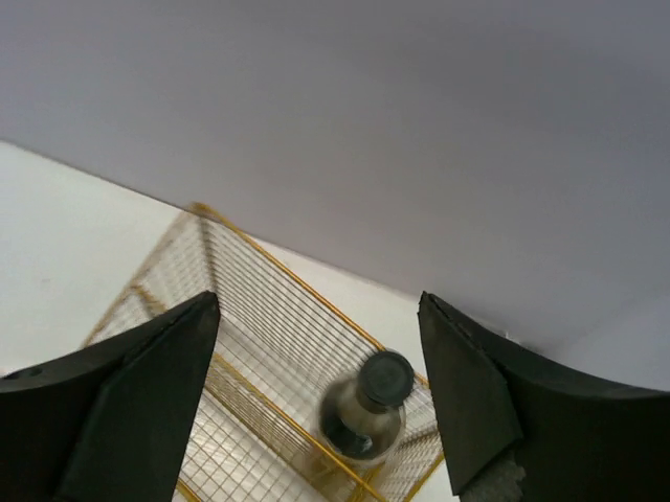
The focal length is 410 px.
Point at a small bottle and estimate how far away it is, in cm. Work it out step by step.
Position in the image: (345, 408)
Endpoints: (322, 399), (404, 415)
Size in the image = sqrt((404 - 322)**2 + (415 - 399)**2) = 84 px
Real size ~ 6.1 cm
Depth = focal length * real size / size in the image = 410 * 6.1 / 84 = 29.8 cm
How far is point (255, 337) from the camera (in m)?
0.517
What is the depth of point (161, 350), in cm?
10.1
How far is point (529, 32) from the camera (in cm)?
27.4
